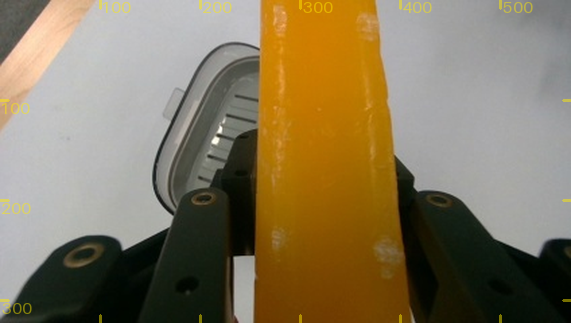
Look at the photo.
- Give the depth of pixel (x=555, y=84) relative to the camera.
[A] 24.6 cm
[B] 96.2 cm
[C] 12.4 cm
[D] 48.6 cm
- [A] 24.6 cm
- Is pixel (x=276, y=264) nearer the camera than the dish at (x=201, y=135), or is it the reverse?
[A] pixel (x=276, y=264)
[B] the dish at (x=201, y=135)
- [A] pixel (x=276, y=264)
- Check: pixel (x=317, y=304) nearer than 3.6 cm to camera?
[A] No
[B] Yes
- [A] No
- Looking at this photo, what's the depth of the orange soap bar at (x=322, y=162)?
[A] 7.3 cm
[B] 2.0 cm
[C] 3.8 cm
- [A] 7.3 cm
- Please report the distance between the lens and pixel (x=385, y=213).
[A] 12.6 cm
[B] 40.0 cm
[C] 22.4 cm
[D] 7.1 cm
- [D] 7.1 cm
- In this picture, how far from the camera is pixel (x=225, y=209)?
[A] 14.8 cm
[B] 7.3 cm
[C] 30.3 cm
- [B] 7.3 cm
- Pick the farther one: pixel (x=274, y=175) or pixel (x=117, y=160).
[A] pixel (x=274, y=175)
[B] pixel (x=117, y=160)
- [B] pixel (x=117, y=160)
